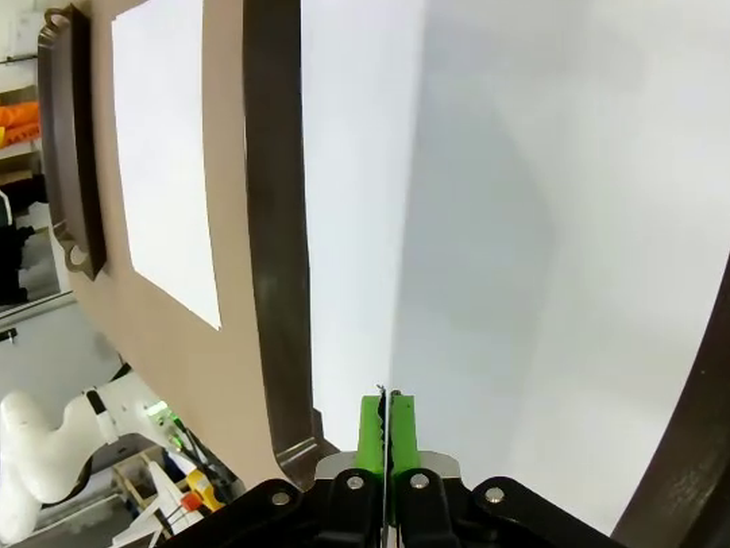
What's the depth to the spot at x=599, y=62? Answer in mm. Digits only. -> 146
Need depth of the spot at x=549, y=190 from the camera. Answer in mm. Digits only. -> 174
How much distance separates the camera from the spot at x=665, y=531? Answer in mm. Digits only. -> 166
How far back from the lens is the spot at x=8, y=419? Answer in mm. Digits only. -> 737
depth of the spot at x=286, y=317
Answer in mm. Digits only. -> 305
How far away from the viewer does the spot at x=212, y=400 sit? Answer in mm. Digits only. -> 482
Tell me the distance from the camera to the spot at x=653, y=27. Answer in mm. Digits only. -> 128
